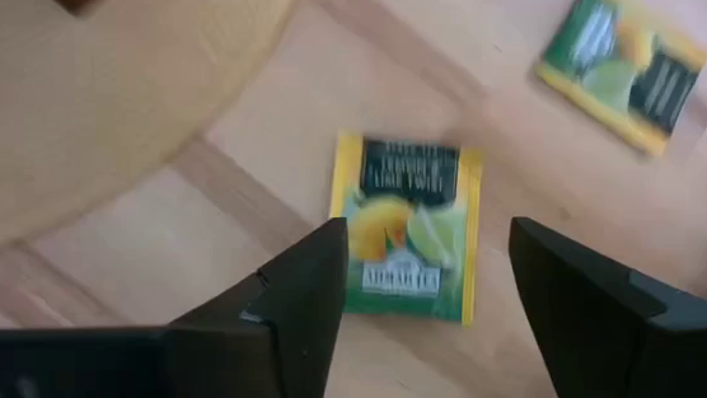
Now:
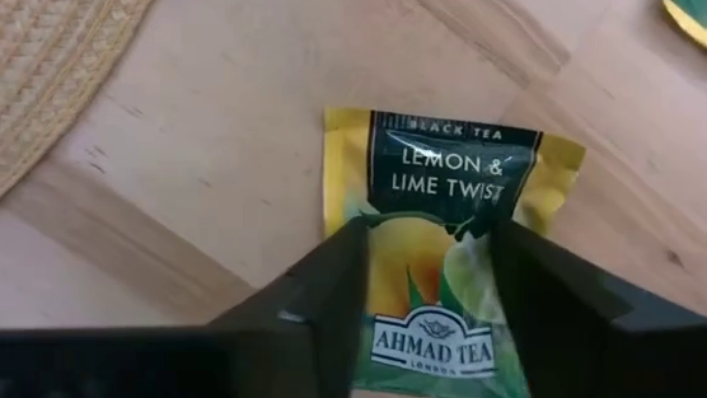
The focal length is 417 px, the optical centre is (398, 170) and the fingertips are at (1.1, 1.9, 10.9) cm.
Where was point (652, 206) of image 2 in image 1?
[545, 184]
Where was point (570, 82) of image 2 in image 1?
[489, 110]
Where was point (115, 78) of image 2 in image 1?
[238, 99]
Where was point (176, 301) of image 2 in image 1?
[262, 235]
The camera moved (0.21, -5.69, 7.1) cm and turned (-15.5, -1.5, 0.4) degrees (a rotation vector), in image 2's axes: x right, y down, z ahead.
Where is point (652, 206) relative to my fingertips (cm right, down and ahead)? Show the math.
Same point in image 1: (545, 184)
Lens distortion: small
Without the rotation = (545, 184) rotated by (15.5, 1.5, -0.4) degrees = (562, 68)
Shift in y = 68 − 206 = -138 px
Pixels from centre = 68 − 170 = -102 px
Depth = (focal length × move down − pixels from centre × move ahead) ÷ shift = (417 × (-5.69) − (-102) × 7.1) ÷ (-138) = (-2372.73 − (-724.2)) ÷ (-138) = -1648.53 ÷ (-138) = 11.9 cm
Right of the camera = (x − centre x) × depth ÷ focal length = (652 − 398) × 11.9 ÷ 417 = 7.2 cm
Down from the camera = (y − centre y) × depth ÷ focal length = (206 − 170) × 11.9 ÷ 417 = 1.0 cm
Offset = (right, down, depth) − fingertips = (7.2, 1.0, 11.9) − (1.1, 1.9, 10.9) = (6.1, -0.9, 1.0) cm
Between the fingers? no
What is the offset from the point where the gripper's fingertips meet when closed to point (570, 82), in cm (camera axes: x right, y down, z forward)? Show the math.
Same point in image 1: (489, 110)
Lens distortion: small
Without the rotation = (489, 110) rotated by (15.5, 1.5, -0.4) degrees = (508, -15)
Shift in y = -15 − 82 = -97 px
Pixels from centre = -15 − 170 = -185 px
Depth = (focal length × move down − pixels from centre × move ahead) ÷ shift = (417 × (-5.69) − (-185) × 7.1) ÷ (-97) = (-2372.73 − (-1313.5)) ÷ (-97) = -1059.23 ÷ (-97) = 10.9 cm
Right of the camera = (x − centre x) × depth ÷ focal length = (570 − 398) × 10.9 ÷ 417 = 4.5 cm
Down from the camera = (y − centre y) × depth ÷ focal length = (82 − 170) × 10.9 ÷ 417 = -2.3 cm
Offset = (right, down, depth) − fingertips = (4.5, -2.3, 10.9) − (1.1, 1.9, 10.9) = (3.4, -4.2, 0.0) cm
Between the fingers? no
